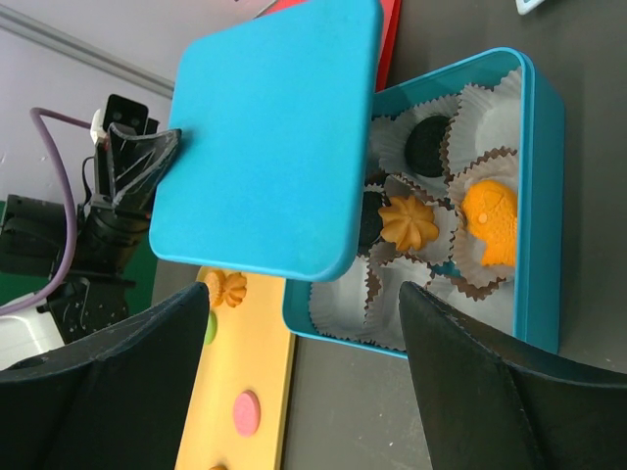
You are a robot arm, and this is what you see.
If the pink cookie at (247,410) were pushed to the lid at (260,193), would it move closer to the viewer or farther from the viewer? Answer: closer
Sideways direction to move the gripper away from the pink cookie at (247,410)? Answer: right
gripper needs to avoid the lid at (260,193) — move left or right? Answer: right
